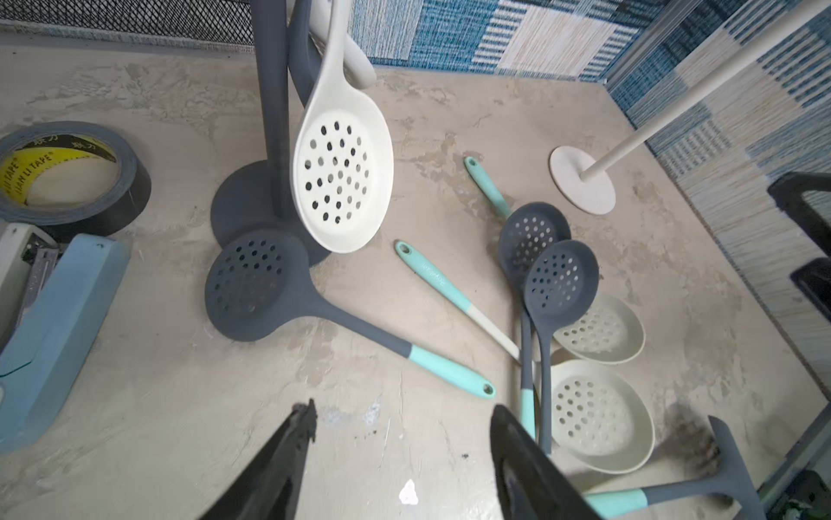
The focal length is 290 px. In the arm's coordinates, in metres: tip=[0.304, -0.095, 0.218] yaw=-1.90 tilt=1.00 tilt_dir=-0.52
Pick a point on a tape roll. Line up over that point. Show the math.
Tape roll: at (88, 136)
Spot straight below the gripper: (339, 421)
Error right in the image ≈ -0.260 m
Error up in the image ≈ 0.221 m
Image right, in the arm's axes = (cos(yaw), sin(yaw)) = (cos(-1.90), sin(-1.90)) = (-0.323, -0.946)
Image up, in the arm's axes = (-sin(yaw), cos(yaw)) = (0.946, -0.323)
Move = error right * image right + error up * image up = -0.260 * (-0.323, -0.946) + 0.221 * (0.946, -0.323) = (0.293, 0.175) m
New position = tip + move = (0.304, -0.095) + (0.293, 0.175) = (0.597, 0.080) m
Distance to move = sqrt(0.293^2 + 0.175^2) = 0.341 m
Already lined up (within 0.02 m)? 0.341 >= 0.02, so no
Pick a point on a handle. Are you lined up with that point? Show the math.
Handle: at (413, 258)
Spot straight below the gripper: (339, 421)
Error right in the image ≈ 0.069 m
Error up in the image ≈ 0.159 m
Image right, in the arm's axes = (cos(yaw), sin(yaw)) = (cos(-1.90), sin(-1.90)) = (-0.323, -0.946)
Image up, in the arm's axes = (-sin(yaw), cos(yaw)) = (0.946, -0.323)
Move = error right * image right + error up * image up = 0.069 * (-0.323, -0.946) + 0.159 * (0.946, -0.323) = (0.128, -0.117) m
New position = tip + move = (0.304, -0.095) + (0.128, -0.117) = (0.432, -0.212) m
Distance to move = sqrt(0.128^2 + (-0.117)^2) = 0.173 m
Lined up (within 0.02 m)? 0.173 >= 0.02, so no
